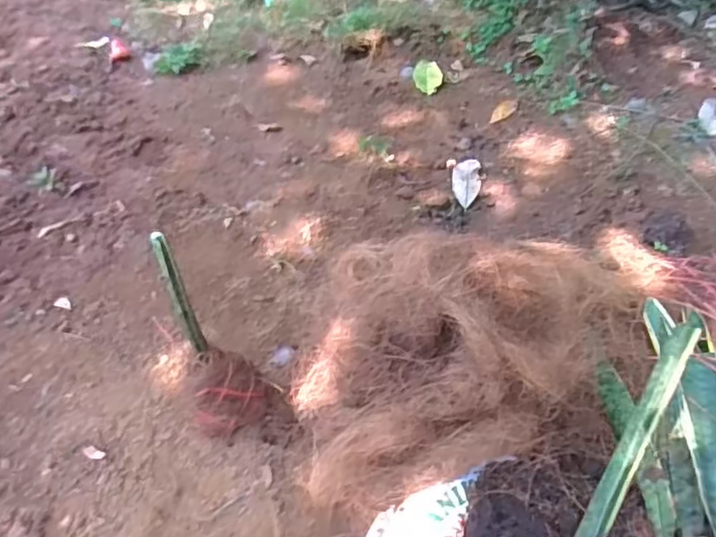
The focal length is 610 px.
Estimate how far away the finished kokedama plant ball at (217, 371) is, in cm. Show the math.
Endpoints: (162, 232), (218, 436)
Actual size ≈ 23.6 cm
Apparent size = √((218 − 162)² + (436 − 232)²) = 212 px
Depth = focal length × actual size ÷ apparent size = 610 × 23.6 ÷ 212 = 67.9 cm
